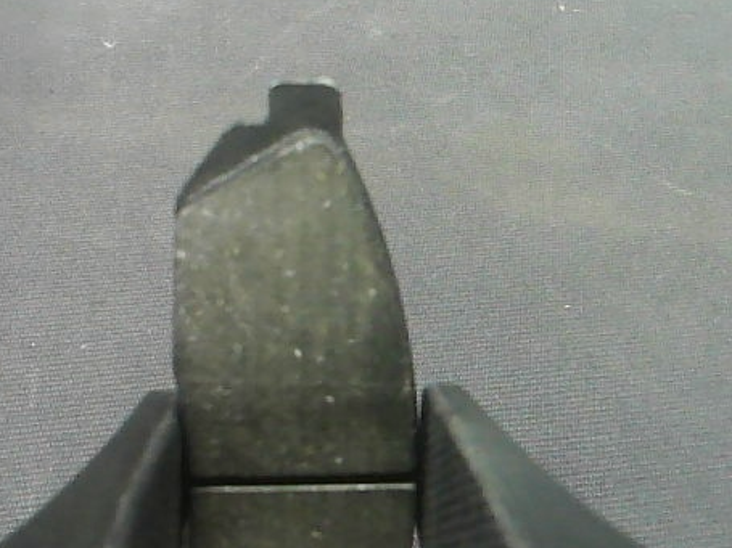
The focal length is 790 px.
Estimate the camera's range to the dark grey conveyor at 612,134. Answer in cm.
44 cm
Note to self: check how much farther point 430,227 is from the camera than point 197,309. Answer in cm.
28 cm
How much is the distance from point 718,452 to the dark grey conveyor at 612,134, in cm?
18 cm
